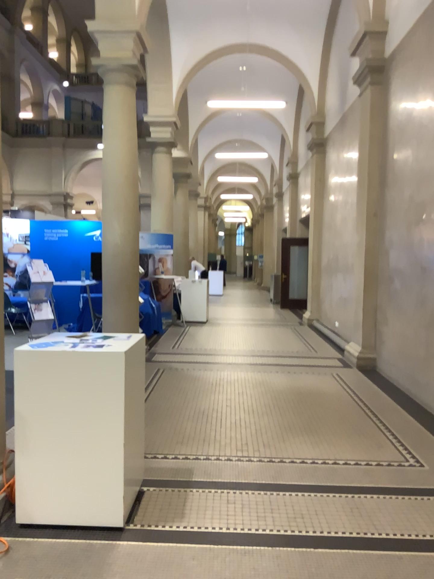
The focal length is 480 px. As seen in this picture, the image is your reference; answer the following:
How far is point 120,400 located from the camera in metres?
2.59

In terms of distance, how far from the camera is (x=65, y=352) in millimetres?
2570

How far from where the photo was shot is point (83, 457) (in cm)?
261

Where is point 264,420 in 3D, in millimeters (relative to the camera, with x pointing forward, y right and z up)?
(4387, 443, -1258)

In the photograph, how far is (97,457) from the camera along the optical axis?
2605mm

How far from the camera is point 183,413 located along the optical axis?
453 cm

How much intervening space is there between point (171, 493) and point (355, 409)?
2.37 metres

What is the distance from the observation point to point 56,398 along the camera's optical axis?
8.52 feet

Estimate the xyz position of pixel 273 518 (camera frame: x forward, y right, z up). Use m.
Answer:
(2.76, 0.33, -1.35)

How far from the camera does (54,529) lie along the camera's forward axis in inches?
102

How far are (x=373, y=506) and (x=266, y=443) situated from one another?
3.60 ft

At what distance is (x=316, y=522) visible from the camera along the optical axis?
108 inches

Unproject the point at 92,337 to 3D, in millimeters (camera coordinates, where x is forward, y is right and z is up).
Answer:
(2873, -739, -322)

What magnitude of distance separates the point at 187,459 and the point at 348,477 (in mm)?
1150

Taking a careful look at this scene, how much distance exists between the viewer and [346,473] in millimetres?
3383

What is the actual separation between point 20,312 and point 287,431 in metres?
2.40
